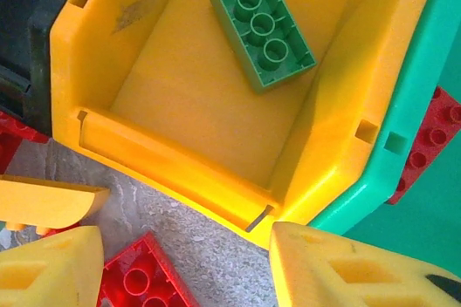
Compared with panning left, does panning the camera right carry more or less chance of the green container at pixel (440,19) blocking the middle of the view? more
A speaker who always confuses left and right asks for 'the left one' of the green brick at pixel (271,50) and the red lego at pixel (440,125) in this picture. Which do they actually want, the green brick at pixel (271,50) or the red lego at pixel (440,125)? the red lego
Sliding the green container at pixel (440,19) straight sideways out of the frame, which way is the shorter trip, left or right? right
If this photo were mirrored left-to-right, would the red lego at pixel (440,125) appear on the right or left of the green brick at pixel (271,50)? left
